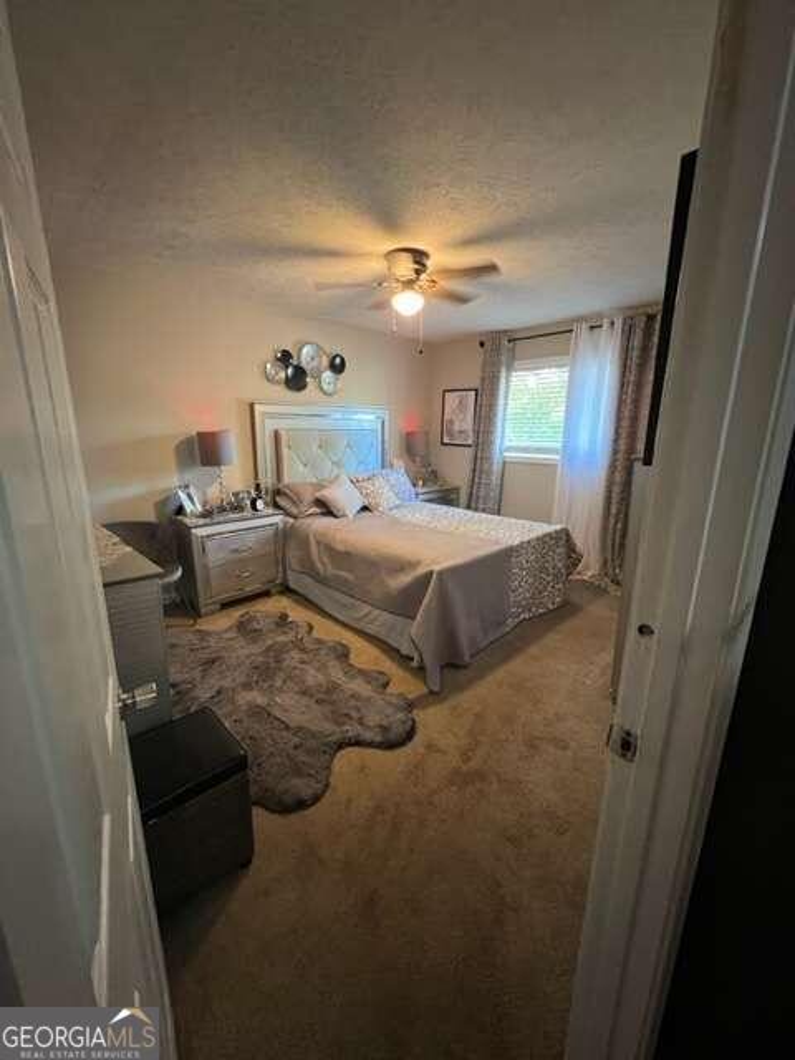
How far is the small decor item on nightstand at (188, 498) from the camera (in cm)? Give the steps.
Endpoints: (184, 483), (194, 515)
Physical size ~ 25.9 cm
Apparent size = sqrt((194 - 184)**2 + (515 - 483)**2) = 34 px
Focal length ~ 410 px
Depth = focal length * physical size / apparent size = 410 * 25.9 / 34 = 312.3 cm
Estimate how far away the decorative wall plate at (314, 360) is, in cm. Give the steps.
Endpoints: (312, 342), (312, 378)
Physical size ~ 33.8 cm
Apparent size = 378 - 342 = 36 px
Depth = focal length * physical size / apparent size = 410 * 33.8 / 36 = 384.9 cm
